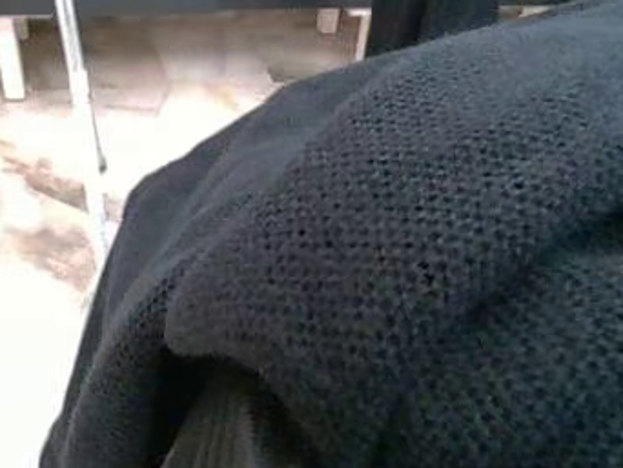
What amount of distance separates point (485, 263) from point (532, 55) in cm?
2.8

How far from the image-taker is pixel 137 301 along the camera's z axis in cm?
7.7

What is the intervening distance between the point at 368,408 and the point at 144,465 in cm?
4.0

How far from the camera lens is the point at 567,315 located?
5.7 centimetres

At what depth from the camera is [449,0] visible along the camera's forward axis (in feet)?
2.917

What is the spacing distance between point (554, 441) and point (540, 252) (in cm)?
1.4

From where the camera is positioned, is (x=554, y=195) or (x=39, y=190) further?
(x=39, y=190)

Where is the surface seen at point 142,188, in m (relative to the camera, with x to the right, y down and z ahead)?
(-0.029, -0.008, 0.127)

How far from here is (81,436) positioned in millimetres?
86

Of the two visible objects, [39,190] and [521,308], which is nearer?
[521,308]

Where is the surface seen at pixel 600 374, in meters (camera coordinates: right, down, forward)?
(0.022, 0.011, 0.055)

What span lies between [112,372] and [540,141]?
5.0cm

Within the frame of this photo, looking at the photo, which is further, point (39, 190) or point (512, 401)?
point (39, 190)

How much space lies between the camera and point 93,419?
8.3 cm

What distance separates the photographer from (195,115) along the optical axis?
59.26 inches

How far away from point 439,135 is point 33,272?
114.8 cm

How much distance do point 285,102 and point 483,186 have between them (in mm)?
58

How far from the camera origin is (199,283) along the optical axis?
6.6 centimetres

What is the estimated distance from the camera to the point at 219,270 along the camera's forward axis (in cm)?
6.4

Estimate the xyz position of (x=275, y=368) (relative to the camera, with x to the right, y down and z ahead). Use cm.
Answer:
(-0.3, 1.1, 5.9)

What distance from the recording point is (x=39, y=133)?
138.8 cm
